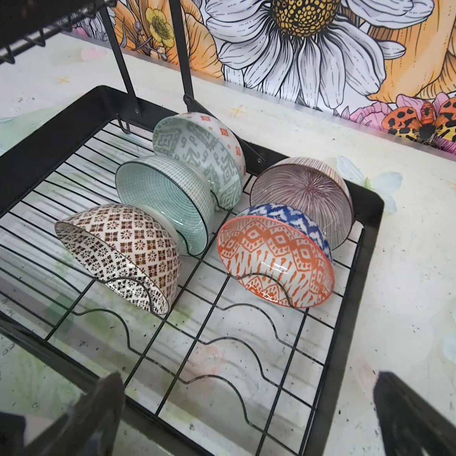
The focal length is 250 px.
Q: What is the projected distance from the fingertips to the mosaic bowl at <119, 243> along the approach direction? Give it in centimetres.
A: 10.7 cm
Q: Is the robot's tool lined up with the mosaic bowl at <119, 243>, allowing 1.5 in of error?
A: no
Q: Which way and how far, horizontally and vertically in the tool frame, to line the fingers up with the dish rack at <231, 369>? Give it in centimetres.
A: 1.7 cm to the left, 13.7 cm down
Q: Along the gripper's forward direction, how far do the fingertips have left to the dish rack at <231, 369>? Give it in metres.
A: 0.115 m
